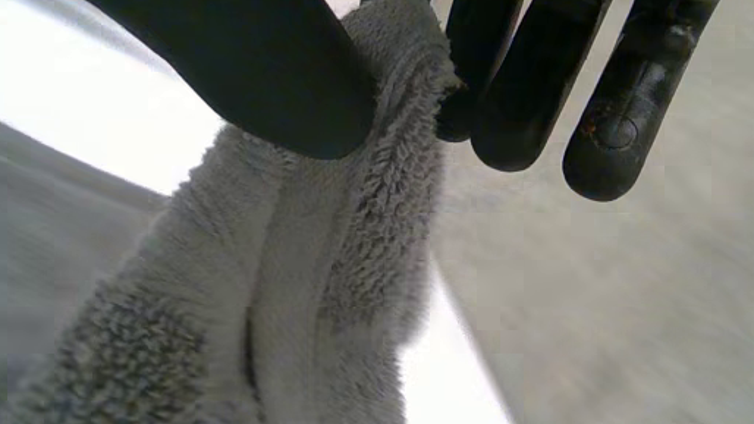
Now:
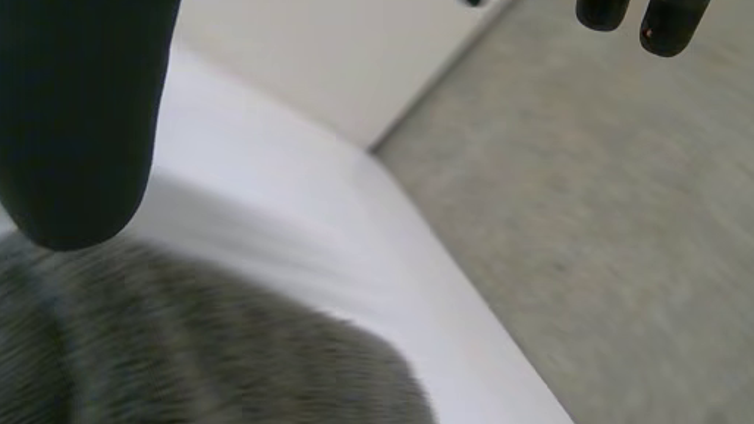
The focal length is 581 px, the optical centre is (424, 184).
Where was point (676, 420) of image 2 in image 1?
[571, 356]
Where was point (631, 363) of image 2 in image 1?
[540, 298]
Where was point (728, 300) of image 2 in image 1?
[642, 249]
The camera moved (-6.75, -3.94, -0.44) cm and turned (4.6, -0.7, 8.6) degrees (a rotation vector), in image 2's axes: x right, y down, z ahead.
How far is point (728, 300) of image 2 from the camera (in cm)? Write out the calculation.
Same point in image 1: (642, 249)
Lens distortion: small
With the camera's turn undone = (642, 249) rotated by (-4.6, 0.7, -8.6) degrees = (663, 262)
Shift in x = 663 - 728 = -65 px
Pixels from centre = 663 - 424 = 239 px
Depth = (focal length * move right - pixels from centre * move ahead) / shift = (581 * (-6.75) - 239 * (-0.44)) / (-65) = (-3921.75 - (-105.16)) / (-65) = -3816.59 / (-65) = 58.7 cm
